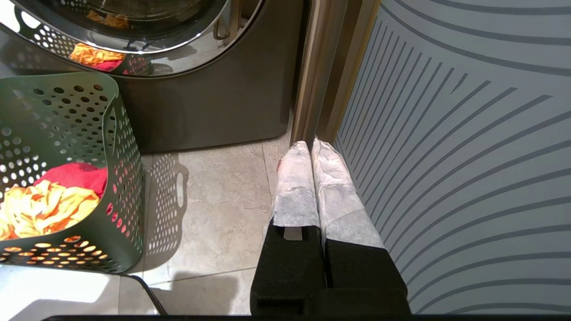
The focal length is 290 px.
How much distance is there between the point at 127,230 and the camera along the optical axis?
0.608 metres

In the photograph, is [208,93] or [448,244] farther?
[208,93]

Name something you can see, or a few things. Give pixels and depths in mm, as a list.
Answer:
- striped panel (446, 134): 198 mm

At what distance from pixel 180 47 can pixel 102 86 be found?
209 millimetres

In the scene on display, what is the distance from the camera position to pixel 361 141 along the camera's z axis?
334 millimetres

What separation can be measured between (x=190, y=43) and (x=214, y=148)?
378mm

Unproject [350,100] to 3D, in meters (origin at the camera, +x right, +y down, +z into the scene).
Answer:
(0.078, -0.073, 0.354)

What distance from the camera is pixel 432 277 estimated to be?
0.752ft

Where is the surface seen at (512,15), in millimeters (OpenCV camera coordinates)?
(114, -73, 144)

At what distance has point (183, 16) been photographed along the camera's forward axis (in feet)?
1.935

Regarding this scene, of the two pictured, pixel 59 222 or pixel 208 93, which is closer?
pixel 59 222

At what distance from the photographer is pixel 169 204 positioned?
2.619 feet

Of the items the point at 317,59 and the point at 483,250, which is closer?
the point at 483,250

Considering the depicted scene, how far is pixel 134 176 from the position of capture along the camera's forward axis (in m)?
0.656

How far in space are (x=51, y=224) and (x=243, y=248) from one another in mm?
414

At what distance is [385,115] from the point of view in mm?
277

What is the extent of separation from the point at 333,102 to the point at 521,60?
0.233 metres

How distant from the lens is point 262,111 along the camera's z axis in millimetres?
830
